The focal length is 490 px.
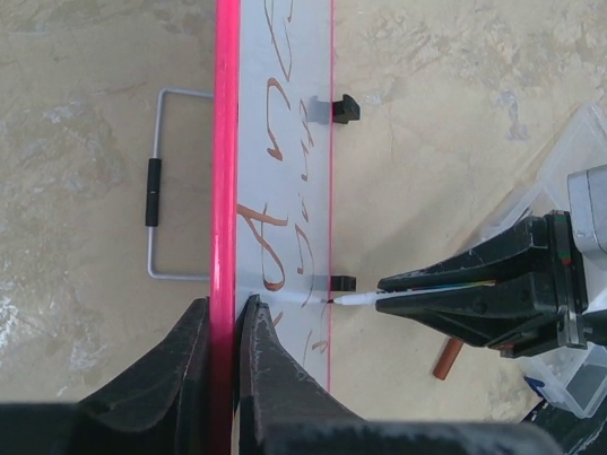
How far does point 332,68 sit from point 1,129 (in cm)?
28.1

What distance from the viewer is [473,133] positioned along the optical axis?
507 mm

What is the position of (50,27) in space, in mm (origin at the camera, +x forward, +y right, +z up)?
(352, -194, 153)

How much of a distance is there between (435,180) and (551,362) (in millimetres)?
223

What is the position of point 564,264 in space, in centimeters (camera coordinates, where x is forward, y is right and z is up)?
(28.4, 14.4, -2.1)

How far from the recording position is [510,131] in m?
0.527

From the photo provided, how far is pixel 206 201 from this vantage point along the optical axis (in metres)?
0.394

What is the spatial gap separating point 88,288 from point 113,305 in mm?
23

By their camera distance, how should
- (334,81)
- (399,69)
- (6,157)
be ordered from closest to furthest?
1. (6,157)
2. (334,81)
3. (399,69)

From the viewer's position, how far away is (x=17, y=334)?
0.332 m

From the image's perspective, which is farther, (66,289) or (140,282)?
(140,282)

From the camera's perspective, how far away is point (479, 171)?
508 millimetres

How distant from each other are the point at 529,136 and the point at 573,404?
272 millimetres

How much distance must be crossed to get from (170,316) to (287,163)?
22.1 centimetres

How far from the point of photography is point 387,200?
0.463m

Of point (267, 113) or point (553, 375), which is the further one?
point (553, 375)

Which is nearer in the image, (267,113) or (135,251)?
(267,113)

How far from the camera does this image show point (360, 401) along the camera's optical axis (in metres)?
0.440

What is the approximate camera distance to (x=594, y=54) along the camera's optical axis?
58.2 cm

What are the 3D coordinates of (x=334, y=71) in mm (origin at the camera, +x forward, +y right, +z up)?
(447, 27, 142)

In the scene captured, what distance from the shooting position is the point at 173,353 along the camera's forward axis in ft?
0.318

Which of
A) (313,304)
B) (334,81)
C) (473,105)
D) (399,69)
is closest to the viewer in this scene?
(313,304)

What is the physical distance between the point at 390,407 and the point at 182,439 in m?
0.419
